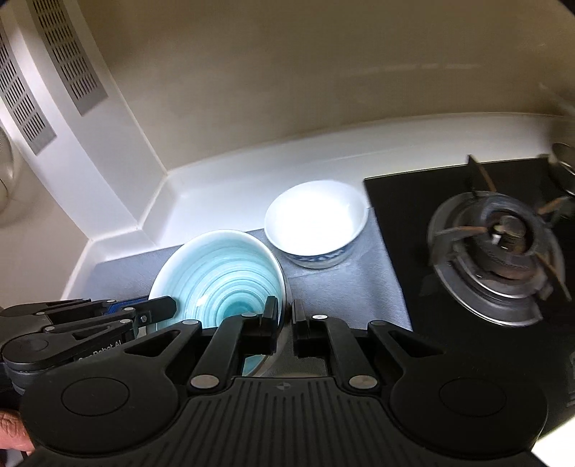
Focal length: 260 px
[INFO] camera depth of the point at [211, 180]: 19.9 inches.
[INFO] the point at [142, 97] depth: 14.9 inches.
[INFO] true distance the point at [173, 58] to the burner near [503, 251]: 20.7 inches.
